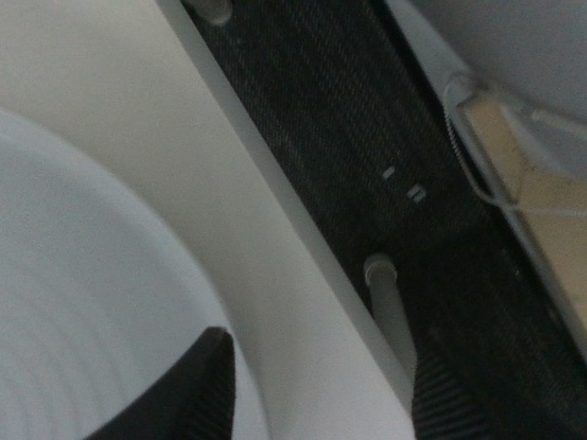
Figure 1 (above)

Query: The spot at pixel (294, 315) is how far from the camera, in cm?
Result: Approx. 15.0cm.
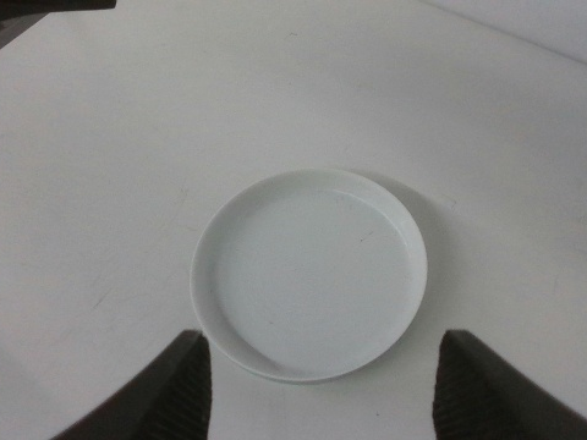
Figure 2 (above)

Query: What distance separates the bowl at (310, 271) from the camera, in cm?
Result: Approx. 44.6cm.
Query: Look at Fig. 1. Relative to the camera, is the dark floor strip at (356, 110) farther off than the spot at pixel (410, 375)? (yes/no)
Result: Yes.
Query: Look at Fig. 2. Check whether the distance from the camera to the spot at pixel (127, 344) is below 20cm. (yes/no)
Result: No.
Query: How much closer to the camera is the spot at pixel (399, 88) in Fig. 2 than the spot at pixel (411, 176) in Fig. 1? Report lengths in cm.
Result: 27.9cm.
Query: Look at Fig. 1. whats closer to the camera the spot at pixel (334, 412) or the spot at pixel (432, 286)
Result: The spot at pixel (334, 412).
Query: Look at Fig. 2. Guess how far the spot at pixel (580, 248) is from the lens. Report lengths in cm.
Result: Approx. 43.0cm.
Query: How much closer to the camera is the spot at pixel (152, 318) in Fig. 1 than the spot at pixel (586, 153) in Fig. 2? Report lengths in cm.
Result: 32.4cm.
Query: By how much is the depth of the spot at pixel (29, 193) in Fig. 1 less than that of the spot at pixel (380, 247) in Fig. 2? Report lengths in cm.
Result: 30.0cm.
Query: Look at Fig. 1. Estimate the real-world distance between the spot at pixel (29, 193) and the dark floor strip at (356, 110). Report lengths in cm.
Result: Approx. 69.9cm.
